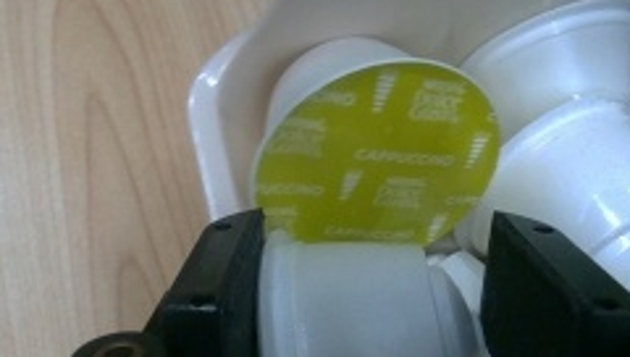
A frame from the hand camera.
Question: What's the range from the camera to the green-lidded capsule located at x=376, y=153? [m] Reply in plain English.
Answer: The green-lidded capsule located at x=376, y=153 is at a depth of 0.112 m.

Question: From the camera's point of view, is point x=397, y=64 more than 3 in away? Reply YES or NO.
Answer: YES

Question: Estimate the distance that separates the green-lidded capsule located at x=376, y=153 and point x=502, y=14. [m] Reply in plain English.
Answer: Going straight from the green-lidded capsule located at x=376, y=153 to point x=502, y=14 covers 0.049 m.

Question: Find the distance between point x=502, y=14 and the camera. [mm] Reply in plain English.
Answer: From the viewpoint of this photo, point x=502, y=14 is 132 mm away.

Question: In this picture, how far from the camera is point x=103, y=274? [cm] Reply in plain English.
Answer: Point x=103, y=274 is at a depth of 15.5 cm.

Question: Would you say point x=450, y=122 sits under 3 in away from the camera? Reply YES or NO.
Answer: NO

